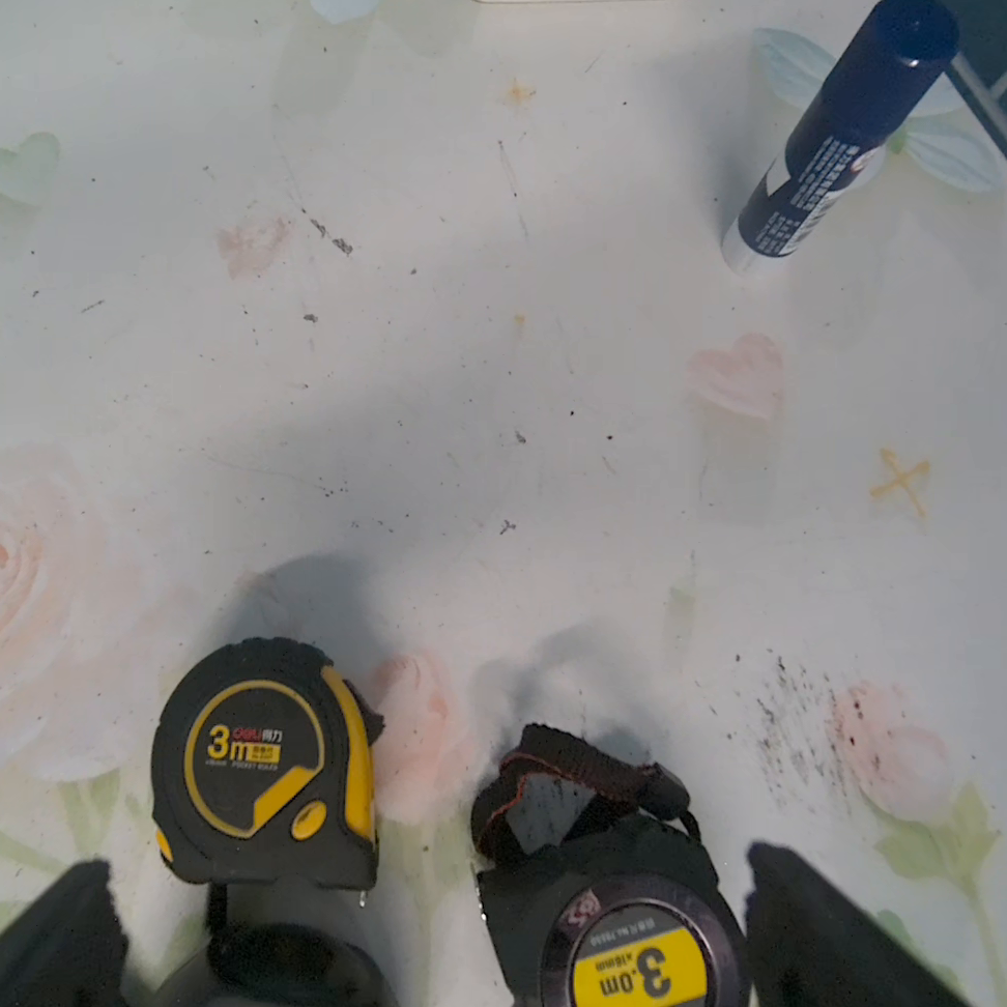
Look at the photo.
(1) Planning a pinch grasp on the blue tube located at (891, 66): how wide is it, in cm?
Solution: 2.4 cm
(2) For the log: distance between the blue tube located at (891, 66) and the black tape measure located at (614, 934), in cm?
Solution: 23.3 cm
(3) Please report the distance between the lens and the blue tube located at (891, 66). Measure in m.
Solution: 0.199 m
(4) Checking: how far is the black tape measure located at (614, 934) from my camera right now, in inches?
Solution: 6.8 in
